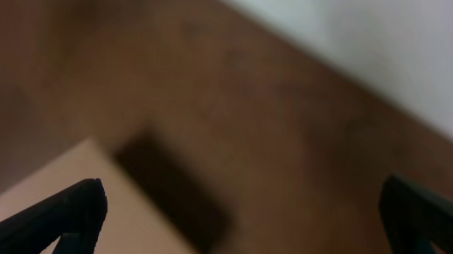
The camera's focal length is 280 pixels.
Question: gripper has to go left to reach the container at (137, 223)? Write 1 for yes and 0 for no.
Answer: 1

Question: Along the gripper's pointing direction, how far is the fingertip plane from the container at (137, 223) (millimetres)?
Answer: ~135 millimetres.

